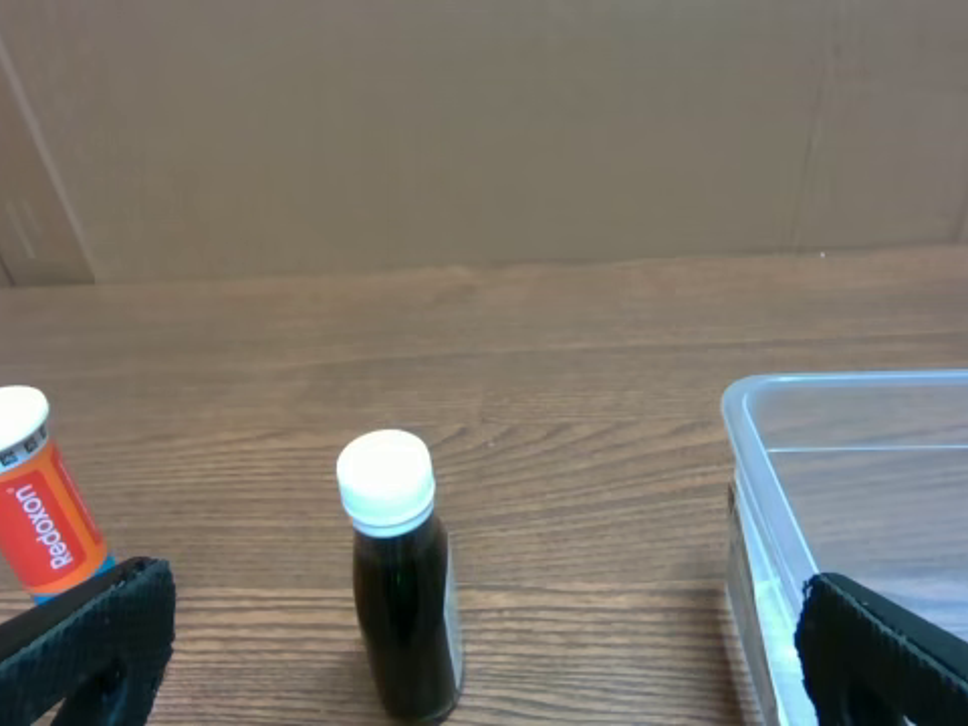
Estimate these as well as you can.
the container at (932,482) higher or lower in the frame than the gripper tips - Higher
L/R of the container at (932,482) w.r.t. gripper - Right
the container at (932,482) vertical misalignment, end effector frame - 9.1 cm down
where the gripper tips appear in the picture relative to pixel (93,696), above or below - Above
